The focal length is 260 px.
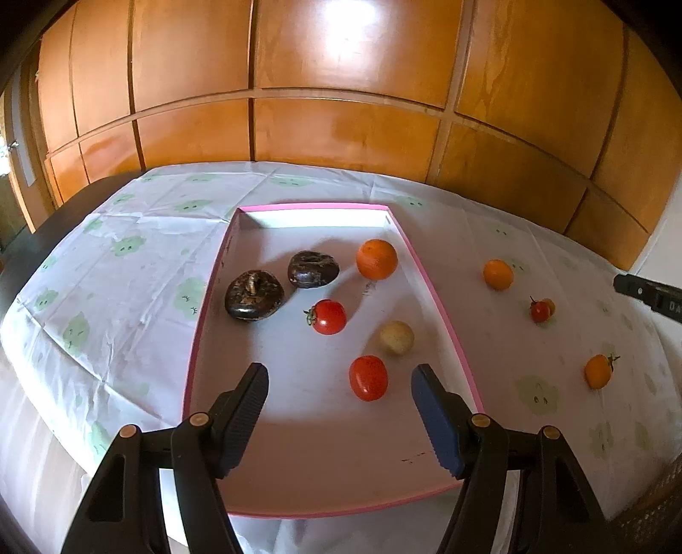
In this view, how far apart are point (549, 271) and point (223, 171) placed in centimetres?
61.8

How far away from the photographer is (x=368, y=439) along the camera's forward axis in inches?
6.04

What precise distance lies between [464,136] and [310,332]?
45.6cm

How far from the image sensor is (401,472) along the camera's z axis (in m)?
0.14

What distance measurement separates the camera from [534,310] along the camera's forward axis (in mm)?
246

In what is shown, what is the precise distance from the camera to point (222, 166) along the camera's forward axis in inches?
17.78

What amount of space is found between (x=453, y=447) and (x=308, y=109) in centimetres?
53.1

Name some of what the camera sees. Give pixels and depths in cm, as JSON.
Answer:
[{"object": "white tablecloth", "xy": [128, 272], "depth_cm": 23.8}]

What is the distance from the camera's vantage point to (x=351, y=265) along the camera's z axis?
26.5 centimetres

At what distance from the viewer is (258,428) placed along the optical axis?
15.0cm

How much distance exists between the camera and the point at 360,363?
0.554 ft

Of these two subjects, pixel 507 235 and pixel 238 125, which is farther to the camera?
pixel 238 125

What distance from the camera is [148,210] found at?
0.33 meters

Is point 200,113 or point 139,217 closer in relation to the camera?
point 139,217

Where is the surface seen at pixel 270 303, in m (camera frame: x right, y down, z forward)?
(-0.054, 0.005, 0.199)

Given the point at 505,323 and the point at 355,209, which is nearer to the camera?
the point at 505,323

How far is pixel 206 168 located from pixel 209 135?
0.320 feet

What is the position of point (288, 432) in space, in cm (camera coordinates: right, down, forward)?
(-3.3, 8.8, 15.2)
